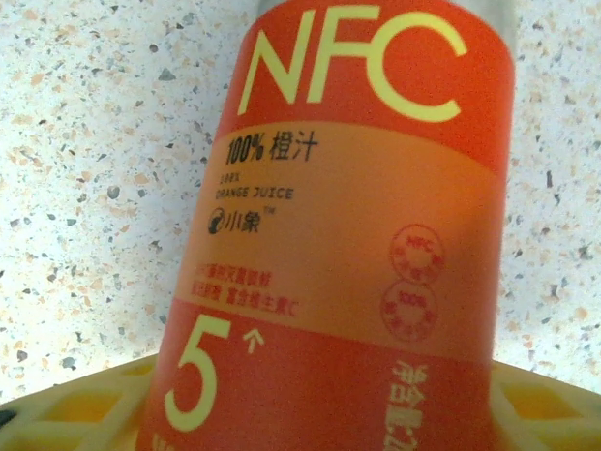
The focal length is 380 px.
Seen from the camera, of the bottle at x=355, y=233 and point x=563, y=127 the further one is point x=563, y=127.
Seen from the camera, of point x=185, y=217 and point x=214, y=267 the further one is point x=185, y=217.
Straight-line distance, the bottle at x=355, y=233 to point x=585, y=232: 92 millimeters.
Seen from the camera, point x=585, y=232 lies at a depth of 110 millimeters.
Point x=591, y=350 and point x=214, y=267 are 111 millimeters apart.
The actual distance between point x=563, y=127 and point x=185, y=217 is close to 116 millimeters.
The depth of point x=213, y=18 is 117 millimeters.
Measured from the camera, point x=591, y=350 is 107 millimeters away.
